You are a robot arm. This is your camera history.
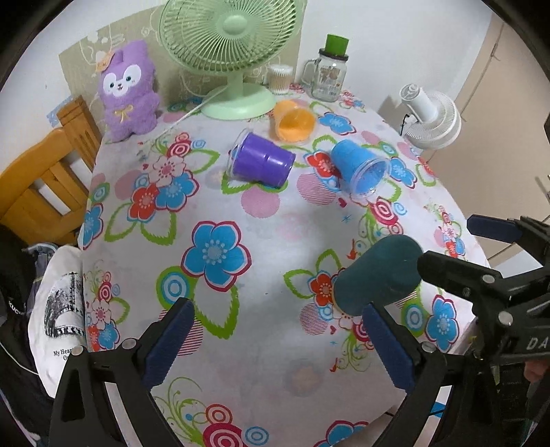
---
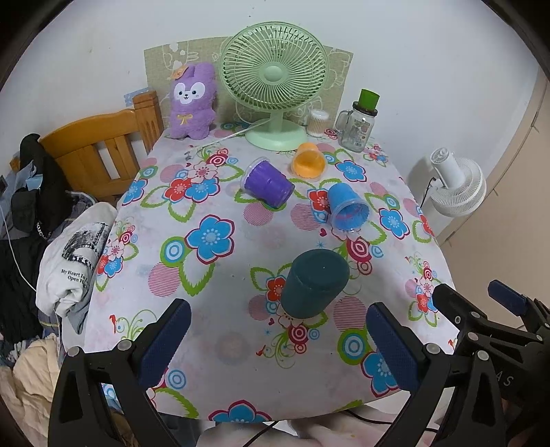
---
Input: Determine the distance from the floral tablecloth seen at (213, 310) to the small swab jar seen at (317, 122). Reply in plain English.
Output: About 552 mm, straight-line.
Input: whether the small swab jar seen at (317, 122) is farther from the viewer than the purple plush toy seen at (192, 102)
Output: yes
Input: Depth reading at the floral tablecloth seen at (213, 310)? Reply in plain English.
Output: 281 mm from the camera.
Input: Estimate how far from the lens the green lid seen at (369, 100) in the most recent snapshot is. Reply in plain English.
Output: About 431 mm from the camera.
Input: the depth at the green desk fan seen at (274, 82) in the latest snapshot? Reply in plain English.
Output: The camera is 328 mm from the green desk fan seen at (274, 82) in the latest snapshot.
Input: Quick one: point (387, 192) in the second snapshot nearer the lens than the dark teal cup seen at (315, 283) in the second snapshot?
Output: no
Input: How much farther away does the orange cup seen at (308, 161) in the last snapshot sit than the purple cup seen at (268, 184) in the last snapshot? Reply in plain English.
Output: The orange cup seen at (308, 161) in the last snapshot sits 89 mm further back.
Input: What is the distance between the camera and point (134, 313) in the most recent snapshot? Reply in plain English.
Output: Roughly 255 mm.
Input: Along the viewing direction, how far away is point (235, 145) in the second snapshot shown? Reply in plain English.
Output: It's about 512 mm away.
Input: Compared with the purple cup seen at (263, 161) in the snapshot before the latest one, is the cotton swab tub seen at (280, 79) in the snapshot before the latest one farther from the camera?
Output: yes
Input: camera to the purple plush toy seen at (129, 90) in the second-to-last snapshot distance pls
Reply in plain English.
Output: I'd estimate 262 mm.
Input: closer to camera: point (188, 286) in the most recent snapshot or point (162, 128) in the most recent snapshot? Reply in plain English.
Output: The closer one is point (188, 286) in the most recent snapshot.
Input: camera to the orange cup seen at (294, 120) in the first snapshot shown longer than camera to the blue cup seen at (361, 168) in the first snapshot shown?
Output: yes
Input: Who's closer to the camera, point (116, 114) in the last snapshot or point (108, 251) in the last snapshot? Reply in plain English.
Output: Point (108, 251) in the last snapshot, by the look of it.
